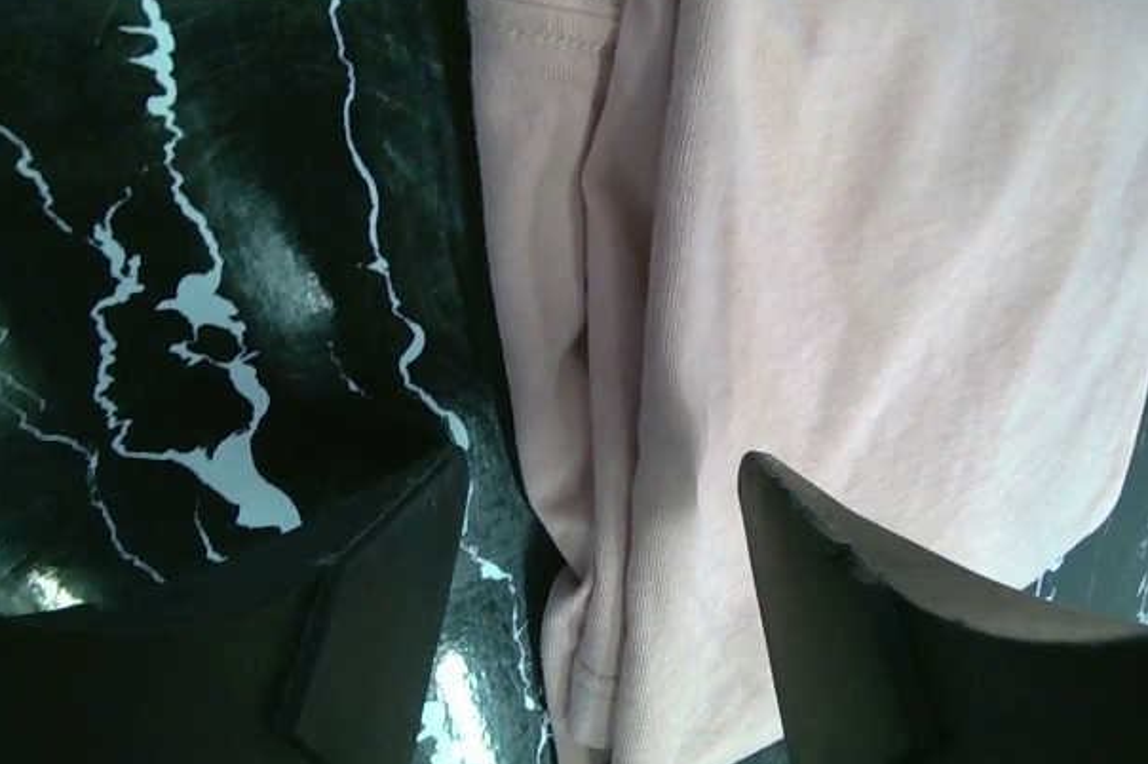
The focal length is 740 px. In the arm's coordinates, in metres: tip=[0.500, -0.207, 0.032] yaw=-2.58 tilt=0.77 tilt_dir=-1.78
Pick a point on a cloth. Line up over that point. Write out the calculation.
Cloth: pixel (846, 187)
Going straight down, the gripper lands at: (597, 471)
Error right in the picture: about 0.051 m
Error up in the picture: about 0.055 m
Picture right, in the arm's axes = (cos(yaw), sin(yaw)) = (cos(-2.58), sin(-2.58)) = (-0.846, -0.533)
Picture up, in the arm's axes = (-sin(yaw), cos(yaw)) = (0.533, -0.846)
Move = error right * picture right + error up * picture up = 0.051 * (-0.846, -0.533) + 0.055 * (0.533, -0.846) = (-0.014, -0.074) m
Goal = tip + move = (0.500, -0.207) + (-0.014, -0.074) = (0.486, -0.281) m
Distance to move = sqrt((-0.014)^2 + (-0.074)^2) = 0.075 m
Lined up already (within 0.02 m)? 0.075 >= 0.02, so no
